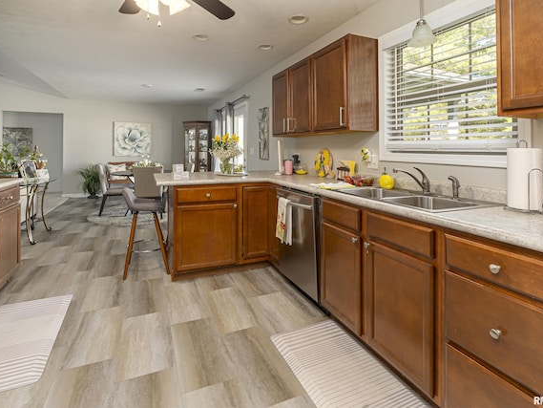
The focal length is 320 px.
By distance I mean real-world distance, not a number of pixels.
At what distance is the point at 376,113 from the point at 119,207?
589cm

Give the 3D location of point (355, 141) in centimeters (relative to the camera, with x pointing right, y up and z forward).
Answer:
(79, 58, 307)

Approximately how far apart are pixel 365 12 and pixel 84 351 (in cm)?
332

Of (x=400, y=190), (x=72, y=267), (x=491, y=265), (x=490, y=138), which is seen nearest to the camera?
(x=491, y=265)

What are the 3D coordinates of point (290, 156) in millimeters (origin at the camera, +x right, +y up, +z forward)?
(249, 630, 4290)

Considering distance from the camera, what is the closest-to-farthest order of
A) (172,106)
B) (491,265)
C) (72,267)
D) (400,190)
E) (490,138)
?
(491,265)
(490,138)
(400,190)
(72,267)
(172,106)

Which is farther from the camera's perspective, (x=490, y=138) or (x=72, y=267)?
(x=72, y=267)

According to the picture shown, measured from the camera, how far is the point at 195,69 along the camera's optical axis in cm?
497

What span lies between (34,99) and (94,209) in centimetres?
326

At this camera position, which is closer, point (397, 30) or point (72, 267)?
point (397, 30)

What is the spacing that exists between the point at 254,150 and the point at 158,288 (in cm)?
321

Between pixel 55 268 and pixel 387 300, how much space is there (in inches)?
125

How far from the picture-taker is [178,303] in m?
2.54

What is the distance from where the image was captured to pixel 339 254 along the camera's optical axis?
211cm

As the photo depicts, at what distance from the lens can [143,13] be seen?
299cm

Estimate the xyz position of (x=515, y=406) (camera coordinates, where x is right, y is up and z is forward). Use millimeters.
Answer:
(804, -666, 1092)

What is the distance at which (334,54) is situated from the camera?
2.66 metres

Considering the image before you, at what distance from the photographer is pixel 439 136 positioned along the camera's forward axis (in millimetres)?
2284

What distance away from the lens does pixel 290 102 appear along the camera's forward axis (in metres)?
3.38

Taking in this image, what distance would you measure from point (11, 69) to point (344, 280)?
6.37m

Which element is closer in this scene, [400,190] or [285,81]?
[400,190]

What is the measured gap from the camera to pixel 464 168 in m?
2.05

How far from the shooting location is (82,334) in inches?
80.8
